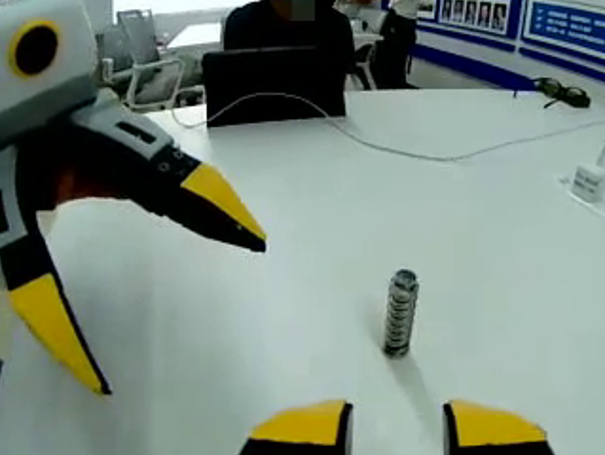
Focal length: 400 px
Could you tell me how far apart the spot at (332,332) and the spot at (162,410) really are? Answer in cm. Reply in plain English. Around 12 centimeters, point to point.
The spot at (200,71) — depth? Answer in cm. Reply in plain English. It's roughly 205 centimeters from the lens.
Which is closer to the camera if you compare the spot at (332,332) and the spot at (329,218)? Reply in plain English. the spot at (332,332)
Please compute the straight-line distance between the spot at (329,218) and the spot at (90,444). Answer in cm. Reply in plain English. Best guess: 27 centimeters.
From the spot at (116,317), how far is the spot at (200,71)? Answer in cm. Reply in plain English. Approximately 206 centimeters.
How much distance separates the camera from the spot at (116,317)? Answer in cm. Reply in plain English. I'd say 26 centimeters.
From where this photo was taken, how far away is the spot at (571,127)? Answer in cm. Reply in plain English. Its depth is about 63 centimeters.
